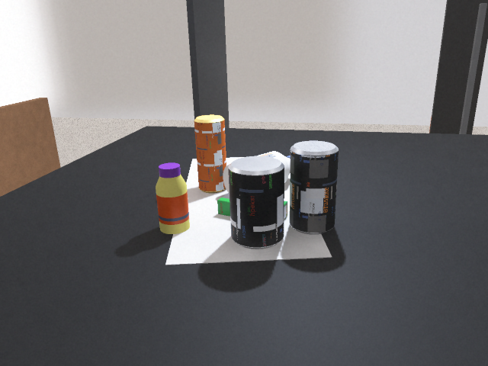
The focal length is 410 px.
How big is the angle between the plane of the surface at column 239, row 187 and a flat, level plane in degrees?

90 degrees

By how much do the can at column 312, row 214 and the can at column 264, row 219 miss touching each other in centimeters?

1.8 centimeters

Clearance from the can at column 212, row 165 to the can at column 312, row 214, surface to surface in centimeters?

16.8 centimeters

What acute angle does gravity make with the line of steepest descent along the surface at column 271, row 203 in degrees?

0 degrees

